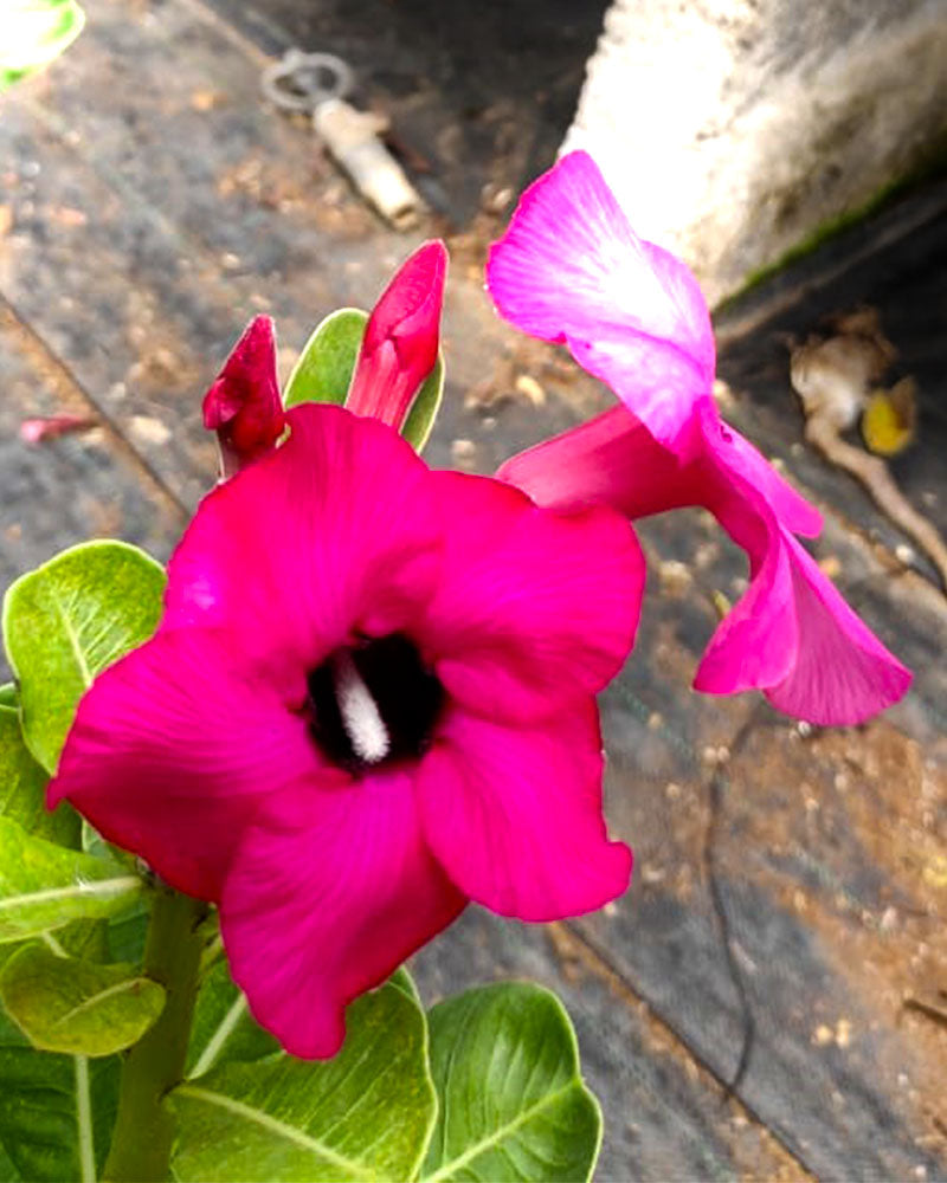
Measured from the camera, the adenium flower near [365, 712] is 0.24 m away.
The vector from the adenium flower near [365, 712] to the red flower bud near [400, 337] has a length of 0.04 m.
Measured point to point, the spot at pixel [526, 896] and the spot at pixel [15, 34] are 0.12 m apart.
